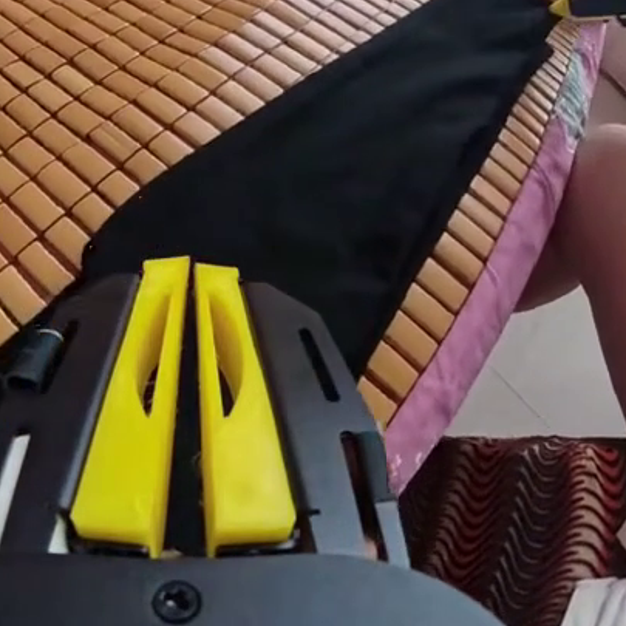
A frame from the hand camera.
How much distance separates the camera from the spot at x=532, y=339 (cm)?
129.7 cm.
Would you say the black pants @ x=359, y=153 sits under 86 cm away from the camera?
Yes.
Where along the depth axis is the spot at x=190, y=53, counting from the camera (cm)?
41.2 cm.
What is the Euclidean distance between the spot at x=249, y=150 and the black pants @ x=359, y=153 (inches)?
4.2 in.
